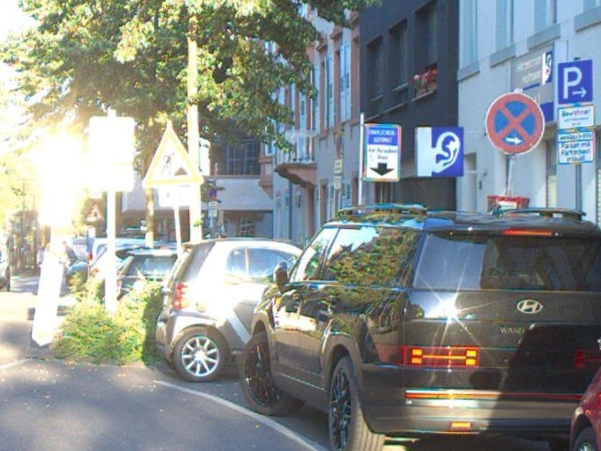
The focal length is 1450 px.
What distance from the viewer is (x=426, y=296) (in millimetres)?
9384

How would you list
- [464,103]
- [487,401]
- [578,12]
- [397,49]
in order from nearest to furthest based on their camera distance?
1. [487,401]
2. [578,12]
3. [464,103]
4. [397,49]

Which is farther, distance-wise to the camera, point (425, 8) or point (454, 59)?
point (425, 8)

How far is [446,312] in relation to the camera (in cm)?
942

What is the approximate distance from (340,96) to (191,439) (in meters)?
29.4

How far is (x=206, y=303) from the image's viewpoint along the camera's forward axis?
16.2 meters

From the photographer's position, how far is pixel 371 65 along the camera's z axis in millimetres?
34621

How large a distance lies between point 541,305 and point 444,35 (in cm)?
1821

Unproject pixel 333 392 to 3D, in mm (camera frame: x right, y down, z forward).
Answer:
(239, 1161, 10616)

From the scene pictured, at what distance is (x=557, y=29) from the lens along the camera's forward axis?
2150 centimetres

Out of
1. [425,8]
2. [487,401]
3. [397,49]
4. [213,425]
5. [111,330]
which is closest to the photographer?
[487,401]

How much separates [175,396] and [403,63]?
1861 centimetres

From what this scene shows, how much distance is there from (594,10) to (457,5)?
7.20 meters

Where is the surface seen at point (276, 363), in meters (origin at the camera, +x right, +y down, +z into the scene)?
(-0.21, 1.14, 12.64)

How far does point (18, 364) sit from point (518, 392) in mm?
10149

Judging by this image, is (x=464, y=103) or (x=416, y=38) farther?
(x=416, y=38)

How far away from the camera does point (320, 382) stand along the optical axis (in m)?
11.0

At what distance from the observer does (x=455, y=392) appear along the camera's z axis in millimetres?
9551

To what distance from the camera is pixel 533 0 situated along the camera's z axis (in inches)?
891

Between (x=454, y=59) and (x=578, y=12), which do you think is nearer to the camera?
(x=578, y=12)

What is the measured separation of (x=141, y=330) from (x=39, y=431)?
757 cm

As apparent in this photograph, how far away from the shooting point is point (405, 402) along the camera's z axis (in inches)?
369

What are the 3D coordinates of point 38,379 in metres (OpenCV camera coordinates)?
(-2.92, 1.63, 16.00)
